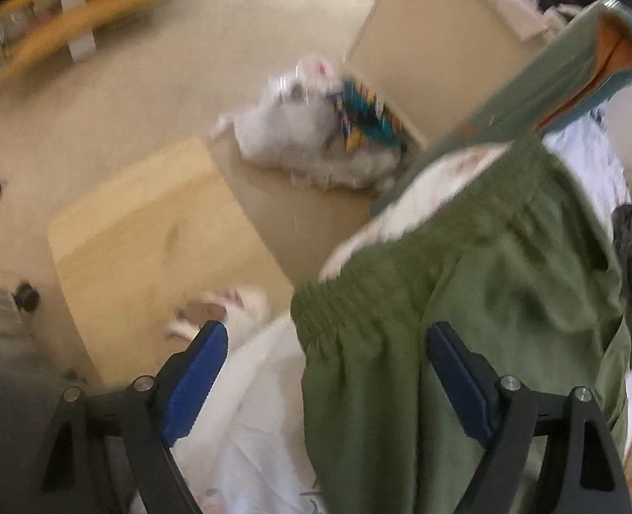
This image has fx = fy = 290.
The surface at (211, 258) to the surface at (378, 396), how far? Report lengths in mm. Just the number.
372
The surface at (322, 371) to the surface at (556, 213), how far? Report lengths in mm. Just the number.
215
The surface at (190, 123) to the surface at (396, 276), how far? Report lengths in mm. Just the number.
671
Range to the surface at (322, 371)? Report lengths in mm. Just the number.
132
Range to the surface at (396, 276)? Report lengths in mm. Just the number.
151
